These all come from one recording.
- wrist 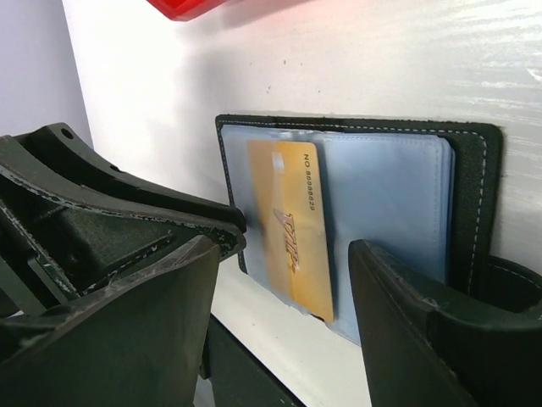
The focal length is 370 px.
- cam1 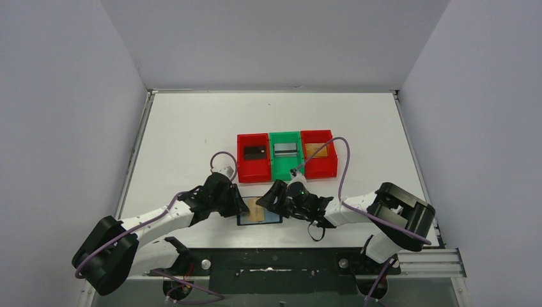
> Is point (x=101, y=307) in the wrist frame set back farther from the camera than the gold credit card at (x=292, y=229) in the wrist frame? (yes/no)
no
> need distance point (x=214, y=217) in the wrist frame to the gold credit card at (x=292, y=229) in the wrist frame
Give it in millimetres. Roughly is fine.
51
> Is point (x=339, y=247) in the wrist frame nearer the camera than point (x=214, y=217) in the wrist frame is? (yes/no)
yes
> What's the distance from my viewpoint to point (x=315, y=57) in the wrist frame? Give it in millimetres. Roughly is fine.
154
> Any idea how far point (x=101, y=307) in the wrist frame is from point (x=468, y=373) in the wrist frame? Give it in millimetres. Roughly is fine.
70
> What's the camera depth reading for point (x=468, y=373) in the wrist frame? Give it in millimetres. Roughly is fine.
54
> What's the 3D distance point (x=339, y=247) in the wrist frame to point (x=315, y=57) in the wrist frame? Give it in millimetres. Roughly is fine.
82
